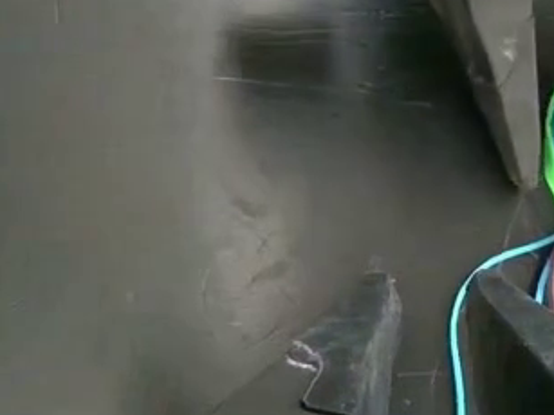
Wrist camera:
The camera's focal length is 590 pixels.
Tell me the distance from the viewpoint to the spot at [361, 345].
7 centimeters
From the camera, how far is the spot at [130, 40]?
18 centimeters
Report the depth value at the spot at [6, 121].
18 centimeters
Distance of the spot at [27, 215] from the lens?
17 centimeters
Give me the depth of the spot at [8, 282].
17 centimeters
